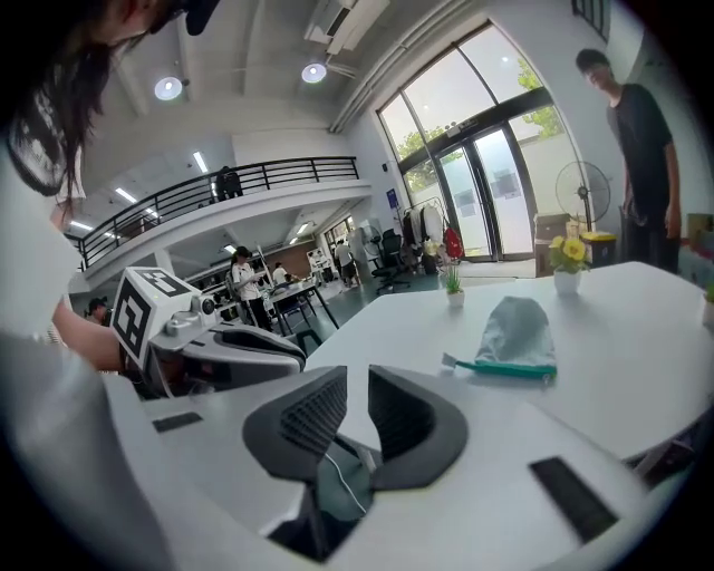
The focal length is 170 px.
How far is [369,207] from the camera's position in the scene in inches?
178.47

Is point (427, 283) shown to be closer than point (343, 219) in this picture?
Yes

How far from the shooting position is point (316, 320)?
9.637ft

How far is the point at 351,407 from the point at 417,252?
376.8cm

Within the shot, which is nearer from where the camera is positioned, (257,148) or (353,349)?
(353,349)

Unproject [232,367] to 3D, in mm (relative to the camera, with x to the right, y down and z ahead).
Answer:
(-98, 68, 106)

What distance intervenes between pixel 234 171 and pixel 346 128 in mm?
3347

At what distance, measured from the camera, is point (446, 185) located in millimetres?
2968

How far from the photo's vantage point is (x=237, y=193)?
2994 mm

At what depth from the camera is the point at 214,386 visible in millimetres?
100

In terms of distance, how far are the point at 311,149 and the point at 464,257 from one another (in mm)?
4579

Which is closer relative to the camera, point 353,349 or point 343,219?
point 353,349

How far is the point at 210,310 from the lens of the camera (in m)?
0.146

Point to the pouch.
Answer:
(515, 330)

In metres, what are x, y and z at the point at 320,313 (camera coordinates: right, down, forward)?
(-0.702, 0.641, 3.221)

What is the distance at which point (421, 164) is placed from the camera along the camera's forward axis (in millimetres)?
3182

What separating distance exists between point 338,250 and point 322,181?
6.466ft

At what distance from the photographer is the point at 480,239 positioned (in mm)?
2835
